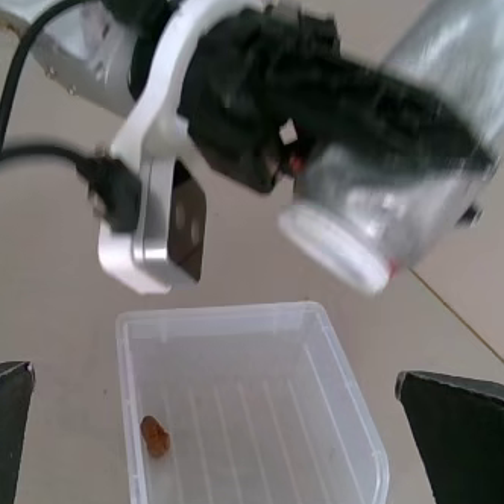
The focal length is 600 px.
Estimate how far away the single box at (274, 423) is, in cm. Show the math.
Physical size ≈ 10.7 cm
Endpoints: (125, 436), (369, 415)
Size in pixels = √((369 − 125)² + (436 − 415)²) = 245 px
Depth = focal length × physical size ÷ size in pixels = 600 × 10.7 ÷ 245 = 26.2 cm
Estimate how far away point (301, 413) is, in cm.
29.5
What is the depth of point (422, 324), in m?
0.350
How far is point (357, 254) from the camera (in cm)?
19.6
